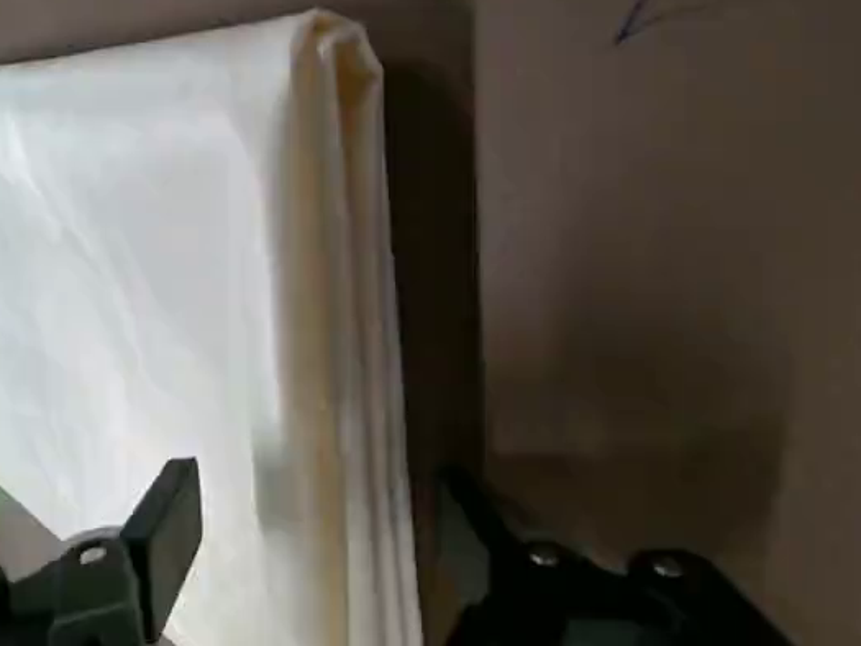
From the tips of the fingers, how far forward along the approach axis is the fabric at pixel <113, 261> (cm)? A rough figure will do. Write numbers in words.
four centimetres

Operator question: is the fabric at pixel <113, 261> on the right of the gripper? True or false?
false

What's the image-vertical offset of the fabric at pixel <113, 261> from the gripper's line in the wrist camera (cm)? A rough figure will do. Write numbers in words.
up: five centimetres

